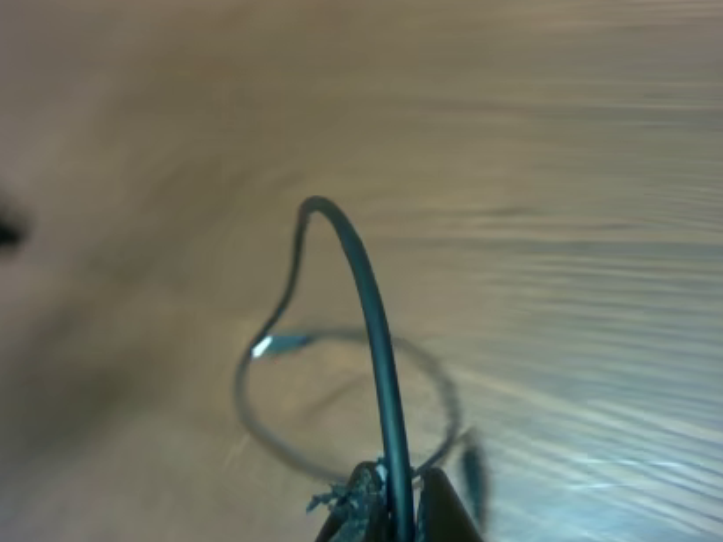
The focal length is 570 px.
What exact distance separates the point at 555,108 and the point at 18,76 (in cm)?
60.8

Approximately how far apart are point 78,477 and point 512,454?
295 mm

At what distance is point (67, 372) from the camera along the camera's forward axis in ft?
1.483

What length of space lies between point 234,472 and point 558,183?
28.7 cm

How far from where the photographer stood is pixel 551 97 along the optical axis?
1.383 feet

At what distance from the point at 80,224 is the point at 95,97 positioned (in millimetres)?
164

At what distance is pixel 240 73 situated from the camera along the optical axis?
55.9 cm

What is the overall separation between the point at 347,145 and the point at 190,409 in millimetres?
233

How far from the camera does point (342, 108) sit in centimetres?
49.1

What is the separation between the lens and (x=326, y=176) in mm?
459

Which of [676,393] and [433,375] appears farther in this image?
[433,375]

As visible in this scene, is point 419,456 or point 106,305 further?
point 106,305

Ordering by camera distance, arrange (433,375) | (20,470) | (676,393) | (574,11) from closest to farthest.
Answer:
(676,393) → (433,375) → (20,470) → (574,11)

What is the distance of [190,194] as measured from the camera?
50.0cm

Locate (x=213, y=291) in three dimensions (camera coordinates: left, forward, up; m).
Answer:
(0.110, 0.442, -0.015)

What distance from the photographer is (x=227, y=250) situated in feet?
1.499

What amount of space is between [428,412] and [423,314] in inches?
2.59

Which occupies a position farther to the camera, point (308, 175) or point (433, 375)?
point (308, 175)

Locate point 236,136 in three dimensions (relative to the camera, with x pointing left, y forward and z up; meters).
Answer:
(0.108, 0.517, 0.118)

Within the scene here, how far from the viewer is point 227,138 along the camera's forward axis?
1.705ft

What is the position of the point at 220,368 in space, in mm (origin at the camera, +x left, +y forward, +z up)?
(97, 407, -68)

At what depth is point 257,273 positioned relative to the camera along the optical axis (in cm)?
43.6

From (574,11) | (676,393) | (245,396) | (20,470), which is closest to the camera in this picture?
(676,393)
